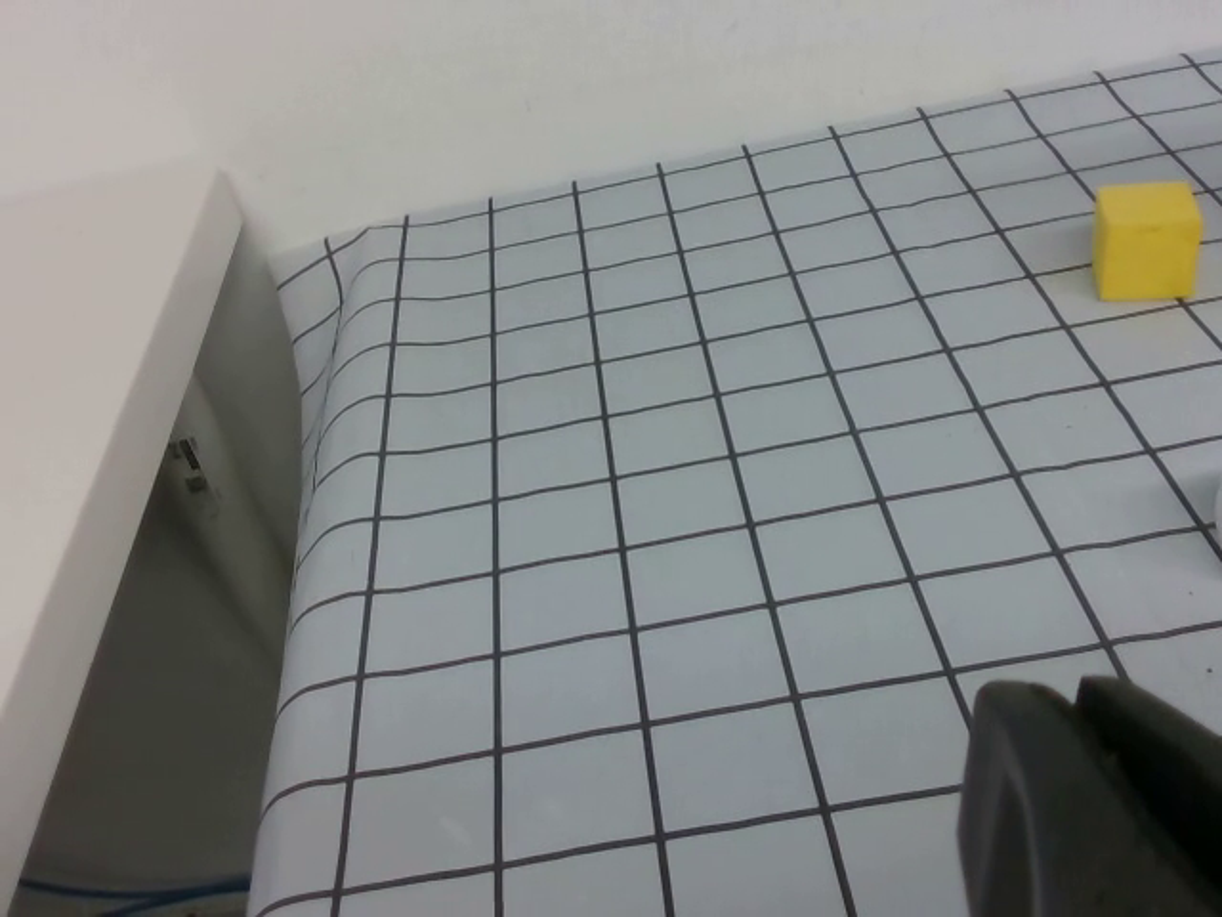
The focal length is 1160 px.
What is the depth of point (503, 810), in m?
0.365
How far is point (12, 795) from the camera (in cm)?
35.7
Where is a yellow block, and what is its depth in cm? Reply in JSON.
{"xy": [1146, 239], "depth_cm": 48.5}
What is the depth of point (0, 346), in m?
0.543
